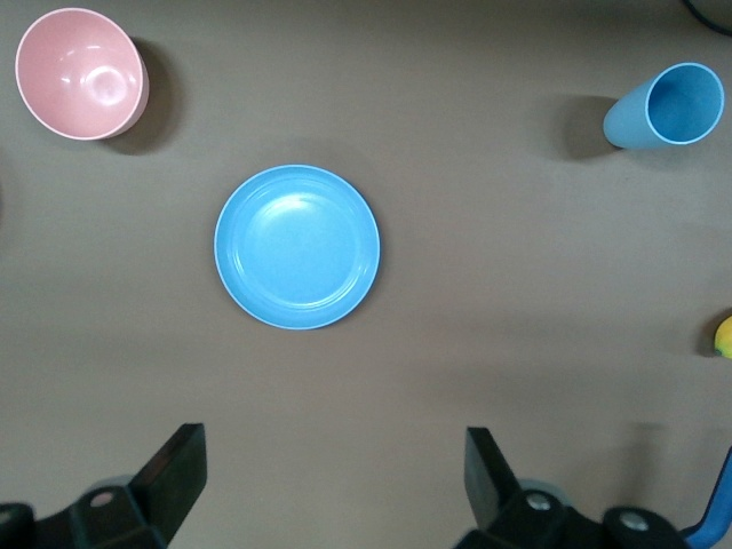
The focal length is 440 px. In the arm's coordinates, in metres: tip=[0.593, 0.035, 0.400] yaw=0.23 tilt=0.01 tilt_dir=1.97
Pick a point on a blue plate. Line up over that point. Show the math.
Blue plate: pixel (295, 240)
Spot straight below the gripper: (357, 291)
Error right in the picture: about -0.075 m
Error up in the picture: about 0.062 m
Picture right, in the arm's axes = (cos(yaw), sin(yaw)) = (cos(0.23), sin(0.23)) = (0.974, 0.228)
Picture up, in the arm's axes = (-sin(yaw), cos(yaw)) = (-0.228, 0.974)
Move = error right * picture right + error up * picture up = -0.075 * (0.974, 0.228) + 0.062 * (-0.228, 0.974) = (-0.087, 0.043) m
New position = tip + move = (0.593, 0.035) + (-0.087, 0.043) = (0.506, 0.078) m
Distance to move = sqrt((-0.087)^2 + 0.043^2) = 0.097 m
Already lined up (within 0.02 m)? 0.097 >= 0.02, so no
